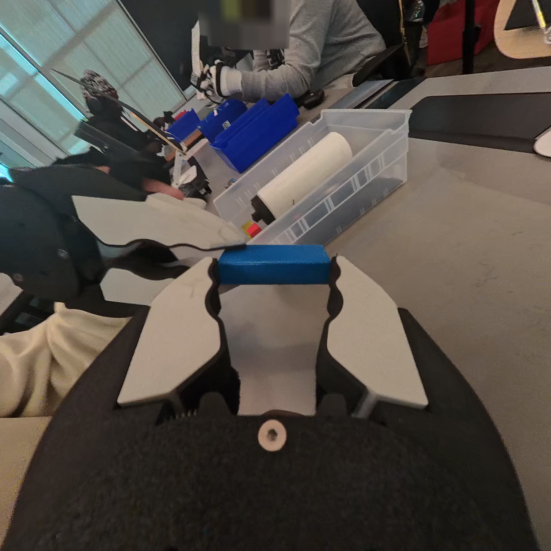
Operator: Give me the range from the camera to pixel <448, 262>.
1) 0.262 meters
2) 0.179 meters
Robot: 1)
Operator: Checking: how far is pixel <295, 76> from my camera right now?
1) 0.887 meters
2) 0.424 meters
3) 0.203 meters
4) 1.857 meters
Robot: 1)
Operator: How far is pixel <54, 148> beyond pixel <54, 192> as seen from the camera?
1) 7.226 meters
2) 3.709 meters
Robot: 2)
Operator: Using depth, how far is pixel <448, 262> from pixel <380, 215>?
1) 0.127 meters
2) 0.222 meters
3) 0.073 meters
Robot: 1)
